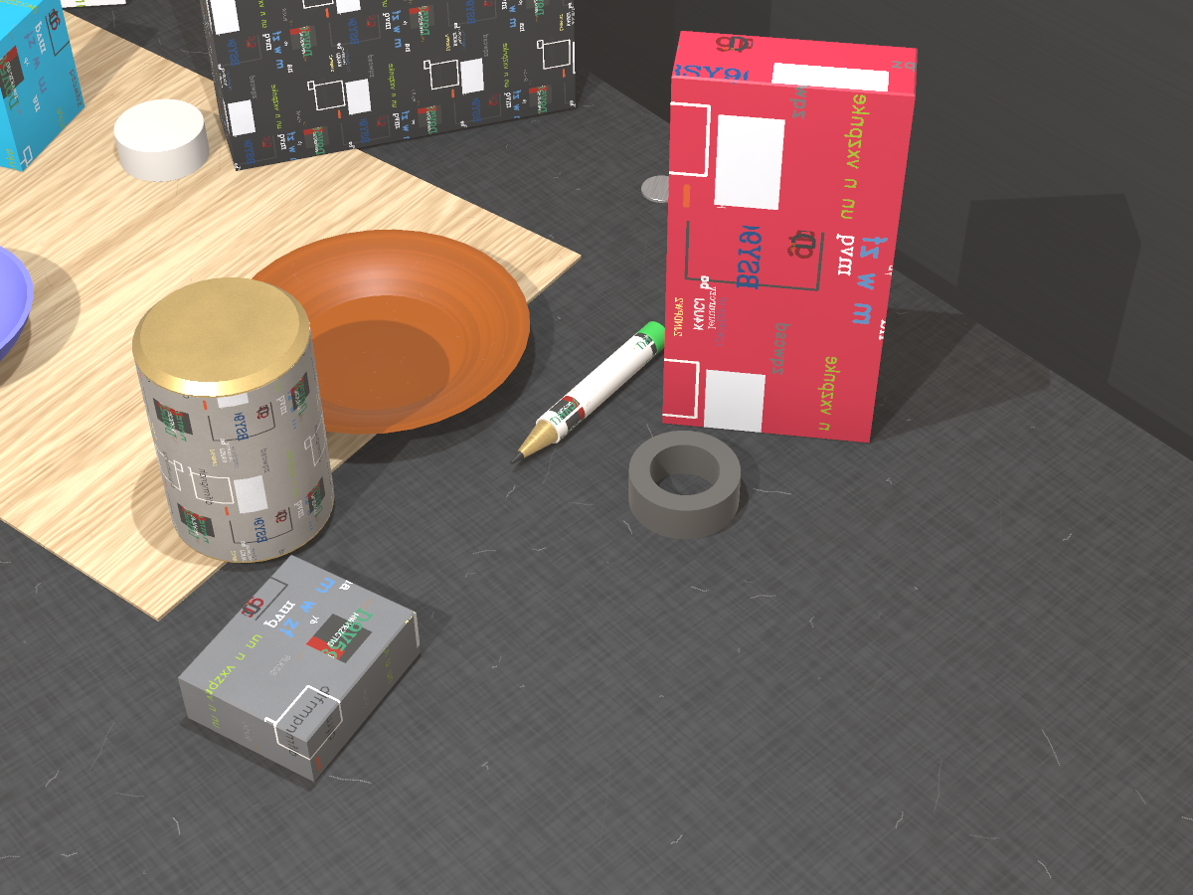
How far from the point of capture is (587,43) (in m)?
1.55

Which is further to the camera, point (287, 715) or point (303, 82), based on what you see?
point (303, 82)

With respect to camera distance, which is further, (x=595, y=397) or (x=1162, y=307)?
(x=1162, y=307)

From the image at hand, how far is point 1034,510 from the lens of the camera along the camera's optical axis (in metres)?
0.89

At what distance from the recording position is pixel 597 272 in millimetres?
1011

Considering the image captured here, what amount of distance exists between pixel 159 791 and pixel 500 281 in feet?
1.05

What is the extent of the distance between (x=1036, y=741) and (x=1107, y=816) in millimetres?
43

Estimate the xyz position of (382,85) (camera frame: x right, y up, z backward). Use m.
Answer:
(-0.117, 0.197, -1.060)

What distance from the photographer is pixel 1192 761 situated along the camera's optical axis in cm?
79.2

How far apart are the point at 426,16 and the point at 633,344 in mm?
228

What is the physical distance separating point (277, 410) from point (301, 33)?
0.969 ft

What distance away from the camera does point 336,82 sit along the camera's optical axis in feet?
3.44

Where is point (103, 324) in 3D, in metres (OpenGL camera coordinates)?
(-0.248, 0.062, -0.981)

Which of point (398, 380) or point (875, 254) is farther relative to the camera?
point (398, 380)

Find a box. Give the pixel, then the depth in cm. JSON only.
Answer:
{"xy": [300, 666], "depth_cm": 79.2}

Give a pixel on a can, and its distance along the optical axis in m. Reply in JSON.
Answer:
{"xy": [236, 418], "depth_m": 0.800}

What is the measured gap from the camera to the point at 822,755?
0.80m

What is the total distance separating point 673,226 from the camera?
0.85m

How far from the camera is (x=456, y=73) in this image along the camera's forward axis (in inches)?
42.10
